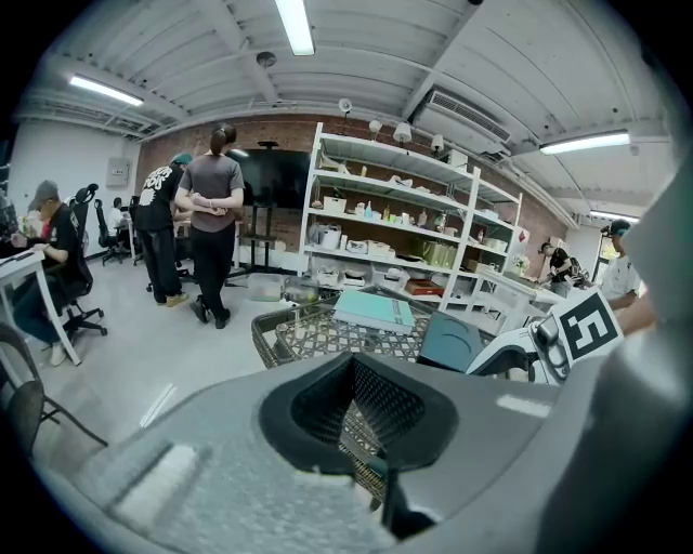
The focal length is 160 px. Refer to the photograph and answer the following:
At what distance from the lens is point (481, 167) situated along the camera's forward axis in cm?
212.2

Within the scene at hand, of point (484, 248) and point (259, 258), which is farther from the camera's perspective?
point (259, 258)

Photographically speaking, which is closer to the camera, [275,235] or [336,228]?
[336,228]

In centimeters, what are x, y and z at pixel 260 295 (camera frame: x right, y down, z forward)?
(-98.2, 26.2, 168.3)

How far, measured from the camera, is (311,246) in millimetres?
1800

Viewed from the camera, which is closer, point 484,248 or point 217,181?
point 217,181

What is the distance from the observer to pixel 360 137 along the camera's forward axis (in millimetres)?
1997

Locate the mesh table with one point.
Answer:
(313, 339)

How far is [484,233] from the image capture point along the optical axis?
245.0cm

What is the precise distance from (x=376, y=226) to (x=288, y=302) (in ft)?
5.234

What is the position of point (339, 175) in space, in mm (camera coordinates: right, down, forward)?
(-100, -1032, 1599)

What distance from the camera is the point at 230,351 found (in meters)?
1.013

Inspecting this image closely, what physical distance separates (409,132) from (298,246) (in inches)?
84.12

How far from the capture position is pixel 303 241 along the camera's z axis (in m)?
1.780

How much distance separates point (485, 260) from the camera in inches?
96.92

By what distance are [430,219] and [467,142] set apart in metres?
1.386

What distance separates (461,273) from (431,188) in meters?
1.353

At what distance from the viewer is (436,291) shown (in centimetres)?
218.9
